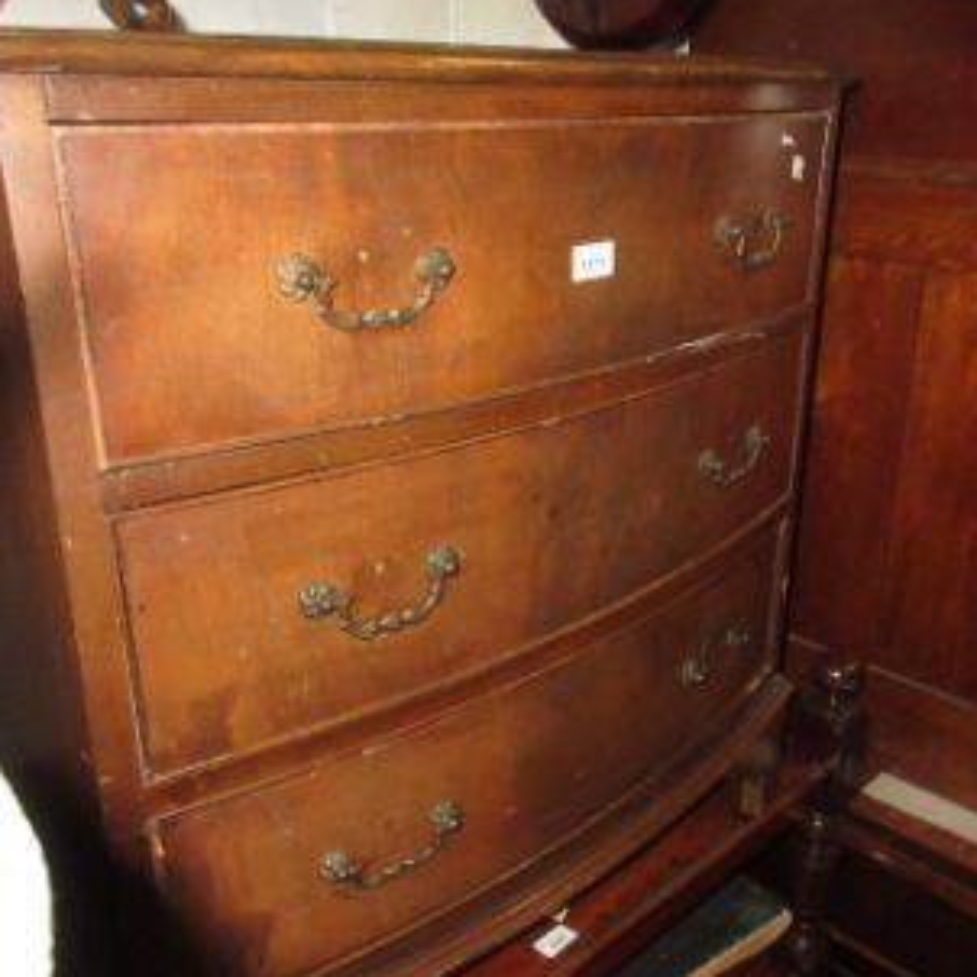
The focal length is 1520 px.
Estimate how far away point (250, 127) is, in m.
0.93
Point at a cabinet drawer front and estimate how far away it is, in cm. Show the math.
Pixel: (370, 237)
Endpoints: (79, 296), (816, 205)
Size in the image = sqrt((816 - 79)^2 + (296 - 205)^2) = 743 px
Real size: about 49.6 cm
Distance = focal length * real size / size in the image = 1520 * 49.6 / 743 = 101.5 cm
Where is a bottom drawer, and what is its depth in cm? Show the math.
Pixel: (457, 800)
Endpoints: (179, 955), (768, 625)
Size in the image = sqrt((768 - 179)^2 + (955 - 625)^2) = 675 px
Real size: about 53.1 cm
Distance = focal length * real size / size in the image = 1520 * 53.1 / 675 = 119.6 cm
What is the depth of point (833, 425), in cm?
173.5
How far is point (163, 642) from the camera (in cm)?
99.1
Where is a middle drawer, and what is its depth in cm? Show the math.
Pixel: (435, 558)
Endpoints: (137, 674), (790, 422)
Size in the image = sqrt((790 - 137)^2 + (674 - 422)^2) = 700 px
Real size: about 51.0 cm
Distance = focal length * real size / size in the image = 1520 * 51.0 / 700 = 110.7 cm
